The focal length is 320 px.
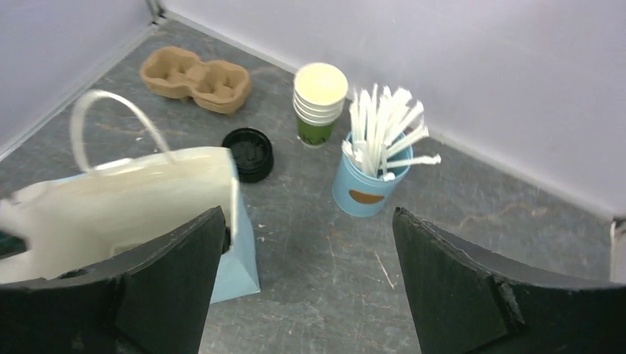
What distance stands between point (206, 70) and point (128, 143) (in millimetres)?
215

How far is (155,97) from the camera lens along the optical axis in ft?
2.275

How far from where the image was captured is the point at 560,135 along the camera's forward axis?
573mm

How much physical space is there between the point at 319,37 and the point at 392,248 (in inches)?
17.84

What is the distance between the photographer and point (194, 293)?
0.110m

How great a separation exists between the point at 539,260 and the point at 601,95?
0.297 m

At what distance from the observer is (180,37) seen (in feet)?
2.560

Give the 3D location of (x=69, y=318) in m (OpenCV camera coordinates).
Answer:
(-0.042, 0.024, 0.054)

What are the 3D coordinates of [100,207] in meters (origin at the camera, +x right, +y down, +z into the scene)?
(-0.246, 0.034, 0.370)

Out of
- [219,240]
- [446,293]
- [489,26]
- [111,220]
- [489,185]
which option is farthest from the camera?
[489,185]

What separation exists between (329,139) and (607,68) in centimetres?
45.1

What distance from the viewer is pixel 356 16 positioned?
59.1 cm

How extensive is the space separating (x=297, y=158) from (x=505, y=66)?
1.310 feet

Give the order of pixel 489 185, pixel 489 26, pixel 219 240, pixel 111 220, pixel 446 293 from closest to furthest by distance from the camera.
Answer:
pixel 446 293, pixel 219 240, pixel 111 220, pixel 489 26, pixel 489 185

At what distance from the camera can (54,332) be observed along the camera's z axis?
0.055 meters

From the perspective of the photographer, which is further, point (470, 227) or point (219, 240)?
point (470, 227)

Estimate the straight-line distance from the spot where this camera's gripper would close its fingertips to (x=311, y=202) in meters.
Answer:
0.458

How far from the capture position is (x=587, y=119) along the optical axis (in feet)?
1.731

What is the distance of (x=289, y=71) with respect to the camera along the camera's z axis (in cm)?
75.2

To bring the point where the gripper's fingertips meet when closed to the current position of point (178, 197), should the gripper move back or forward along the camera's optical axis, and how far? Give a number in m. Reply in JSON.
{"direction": "forward", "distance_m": 0.246}

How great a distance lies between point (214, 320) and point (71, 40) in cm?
67.7

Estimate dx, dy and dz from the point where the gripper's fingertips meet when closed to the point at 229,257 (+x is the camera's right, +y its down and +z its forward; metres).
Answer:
(-0.076, 0.058, 0.150)

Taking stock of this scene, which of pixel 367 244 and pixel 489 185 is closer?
pixel 367 244

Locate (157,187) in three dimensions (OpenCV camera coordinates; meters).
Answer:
(-0.178, 0.011, 0.368)

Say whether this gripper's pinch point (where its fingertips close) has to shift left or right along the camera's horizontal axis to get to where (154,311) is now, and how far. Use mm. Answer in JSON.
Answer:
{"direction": "left", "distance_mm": 39}

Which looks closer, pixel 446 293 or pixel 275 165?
pixel 446 293

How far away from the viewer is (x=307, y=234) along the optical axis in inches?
22.73
